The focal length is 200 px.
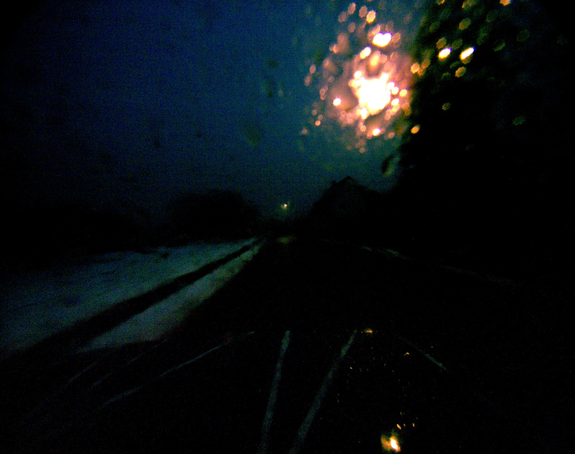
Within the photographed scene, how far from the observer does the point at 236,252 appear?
43.2 feet

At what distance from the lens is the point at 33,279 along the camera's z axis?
10.6 m

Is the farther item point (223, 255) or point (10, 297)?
point (223, 255)

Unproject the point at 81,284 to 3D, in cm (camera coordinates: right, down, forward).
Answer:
(-733, 196, 715)

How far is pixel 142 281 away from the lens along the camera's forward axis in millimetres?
5982

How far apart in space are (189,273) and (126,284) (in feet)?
5.57

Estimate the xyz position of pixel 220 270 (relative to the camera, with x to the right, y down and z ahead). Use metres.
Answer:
(-2.61, 1.57, 7.72)

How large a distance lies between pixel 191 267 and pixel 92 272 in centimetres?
746

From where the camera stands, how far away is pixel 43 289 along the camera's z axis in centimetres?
718

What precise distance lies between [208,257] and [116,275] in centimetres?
361

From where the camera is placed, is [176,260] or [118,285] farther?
[176,260]

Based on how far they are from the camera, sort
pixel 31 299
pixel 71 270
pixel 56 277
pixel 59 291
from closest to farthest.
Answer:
pixel 31 299
pixel 59 291
pixel 56 277
pixel 71 270

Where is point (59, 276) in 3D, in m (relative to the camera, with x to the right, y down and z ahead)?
(-12.25, 2.51, 10.80)

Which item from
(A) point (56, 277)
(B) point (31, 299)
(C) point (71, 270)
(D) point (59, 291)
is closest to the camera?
(B) point (31, 299)

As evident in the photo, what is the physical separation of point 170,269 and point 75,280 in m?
4.02

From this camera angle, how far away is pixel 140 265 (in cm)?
1076

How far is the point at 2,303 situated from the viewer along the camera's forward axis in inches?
221

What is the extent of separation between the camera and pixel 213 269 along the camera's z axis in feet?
26.4

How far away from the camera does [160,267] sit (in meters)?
9.00

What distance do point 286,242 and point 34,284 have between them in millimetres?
18414

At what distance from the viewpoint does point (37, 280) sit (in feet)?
32.0

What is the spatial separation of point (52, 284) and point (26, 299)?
296 cm
